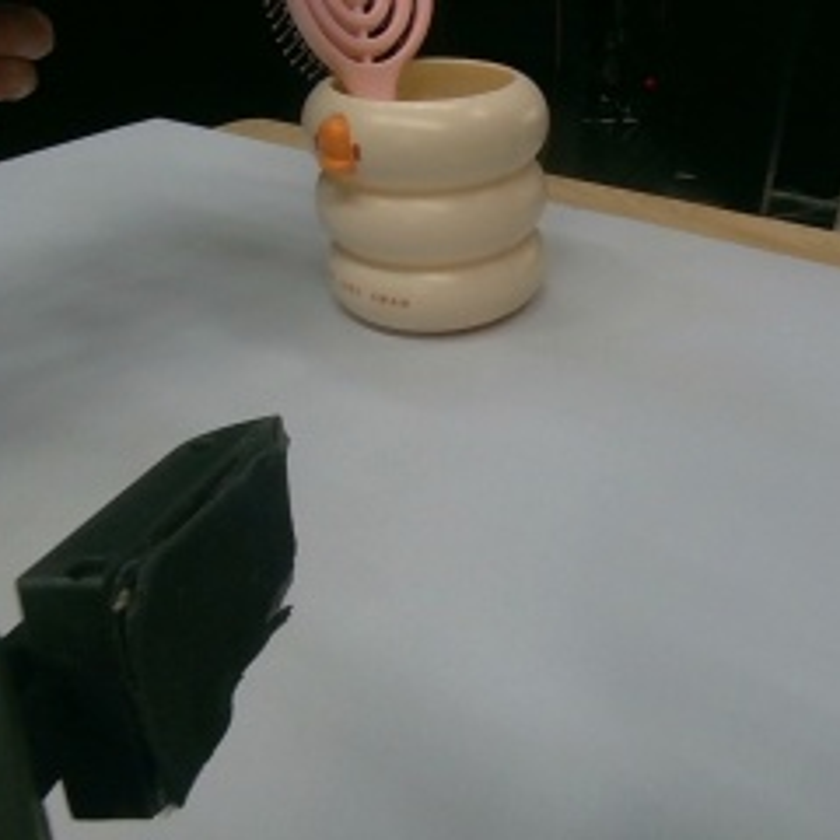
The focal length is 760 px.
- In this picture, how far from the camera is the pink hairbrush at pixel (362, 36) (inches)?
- The camera is 11.8 inches from the pink hairbrush at pixel (362, 36).
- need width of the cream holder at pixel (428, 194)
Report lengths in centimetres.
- Best guess: 9.6 centimetres.
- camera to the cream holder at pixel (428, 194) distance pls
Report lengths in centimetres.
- It's roughly 29.9 centimetres from the lens.
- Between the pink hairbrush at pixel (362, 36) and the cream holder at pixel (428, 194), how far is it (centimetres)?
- I'd say 6.8 centimetres.
